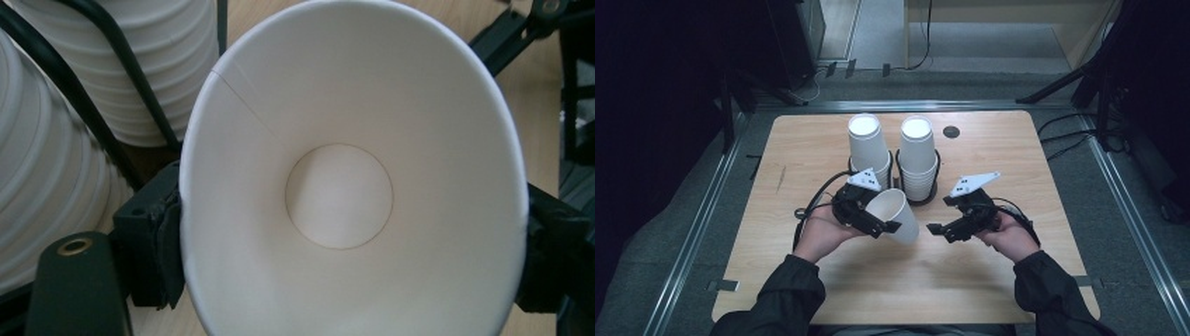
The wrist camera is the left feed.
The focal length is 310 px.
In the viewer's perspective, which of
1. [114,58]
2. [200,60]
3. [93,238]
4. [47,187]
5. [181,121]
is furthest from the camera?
[181,121]

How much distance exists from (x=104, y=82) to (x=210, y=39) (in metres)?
0.06

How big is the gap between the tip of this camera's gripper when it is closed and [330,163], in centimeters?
3.8

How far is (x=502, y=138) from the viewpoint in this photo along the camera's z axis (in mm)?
71

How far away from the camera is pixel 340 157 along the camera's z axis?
0.15 metres

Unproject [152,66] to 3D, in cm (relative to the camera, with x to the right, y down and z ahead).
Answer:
(-6.9, -4.8, 14.4)

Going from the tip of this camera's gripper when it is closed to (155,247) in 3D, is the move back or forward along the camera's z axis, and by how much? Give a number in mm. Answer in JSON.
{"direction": "back", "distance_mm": 47}

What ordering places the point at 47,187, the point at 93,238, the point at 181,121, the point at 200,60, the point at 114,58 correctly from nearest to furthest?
1. the point at 93,238
2. the point at 47,187
3. the point at 114,58
4. the point at 200,60
5. the point at 181,121

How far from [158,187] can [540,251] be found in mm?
90

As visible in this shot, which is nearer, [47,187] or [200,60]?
[47,187]

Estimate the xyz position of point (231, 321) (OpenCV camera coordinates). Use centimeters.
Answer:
(-1.7, 3.9, 7.7)

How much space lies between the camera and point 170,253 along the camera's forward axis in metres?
0.07

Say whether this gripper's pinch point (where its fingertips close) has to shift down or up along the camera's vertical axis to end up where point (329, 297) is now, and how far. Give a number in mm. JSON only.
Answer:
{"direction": "down", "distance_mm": 37}

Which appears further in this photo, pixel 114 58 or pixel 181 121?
pixel 181 121

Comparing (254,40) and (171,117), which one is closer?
(254,40)

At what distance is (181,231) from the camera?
75mm

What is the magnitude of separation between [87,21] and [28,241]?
8.2cm

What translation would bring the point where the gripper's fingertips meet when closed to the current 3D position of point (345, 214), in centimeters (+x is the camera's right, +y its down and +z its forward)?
(1.4, 1.5, 3.5)

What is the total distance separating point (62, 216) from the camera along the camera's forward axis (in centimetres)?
11.1

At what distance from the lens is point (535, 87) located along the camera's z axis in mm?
309

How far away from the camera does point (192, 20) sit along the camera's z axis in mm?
143

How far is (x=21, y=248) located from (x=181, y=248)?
0.07 m

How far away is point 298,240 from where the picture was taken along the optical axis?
14.3cm

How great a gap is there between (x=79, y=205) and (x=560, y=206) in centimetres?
15.3

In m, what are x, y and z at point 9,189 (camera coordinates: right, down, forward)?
(-0.081, 0.006, 0.085)

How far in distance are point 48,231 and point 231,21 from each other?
0.783 ft

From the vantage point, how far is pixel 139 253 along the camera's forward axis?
6.7cm
